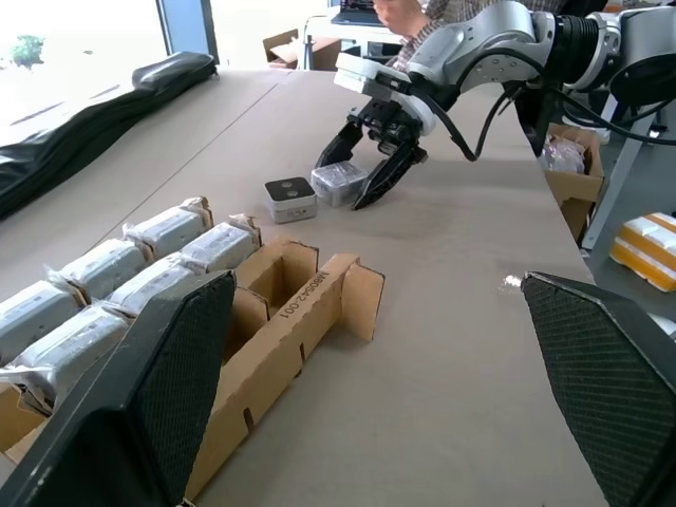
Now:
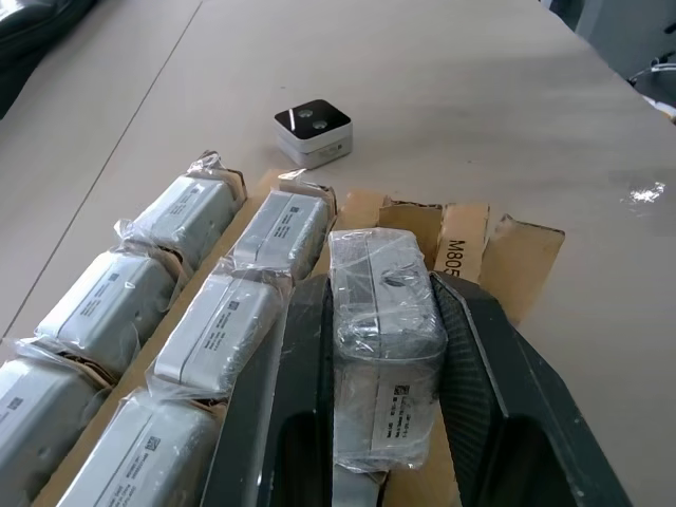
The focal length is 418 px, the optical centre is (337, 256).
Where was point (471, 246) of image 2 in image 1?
[330, 277]
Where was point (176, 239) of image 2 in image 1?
[155, 239]
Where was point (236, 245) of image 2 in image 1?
[184, 248]
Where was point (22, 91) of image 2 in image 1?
[115, 143]
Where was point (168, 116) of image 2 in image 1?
[201, 173]
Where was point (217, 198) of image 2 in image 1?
[190, 222]
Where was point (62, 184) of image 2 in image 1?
[116, 205]
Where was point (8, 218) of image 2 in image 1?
[76, 219]
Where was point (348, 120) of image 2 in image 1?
[312, 193]
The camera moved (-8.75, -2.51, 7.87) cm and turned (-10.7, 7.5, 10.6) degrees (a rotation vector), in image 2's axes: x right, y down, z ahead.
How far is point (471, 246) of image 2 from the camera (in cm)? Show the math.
Match in image 1: (330, 277)
Lens distortion: small
With the camera's turn undone = (330, 277) rotated by (10.7, -7.5, -10.6) degrees = (271, 205)
Parallax in x = 271 - 471 = -200 px
Pixels from centre = 271 - 337 = -66 px
Depth = (focal length · move right - pixels from centre · move ahead) / parallax = (418 · (-8.75) - (-66) · 7.87) / (-200) = (-3657.5 - (-519.42)) / (-200) = -3138.08 / (-200) = 15.7 cm
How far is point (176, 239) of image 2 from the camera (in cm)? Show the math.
Match in image 1: (155, 239)
Lens distortion: small
With the camera's turn undone = (155, 239) rotated by (10.7, -7.5, -10.6) degrees = (74, 198)
Parallax in x = 74 - 176 = -102 px
Pixels from centre = 74 - 337 = -263 px
Depth = (focal length · move right - pixels from centre · move ahead) / parallax = (418 · (-8.75) - (-263) · 7.87) / (-102) = (-3657.5 - (-2069.81)) / (-102) = -1587.69 / (-102) = 15.6 cm
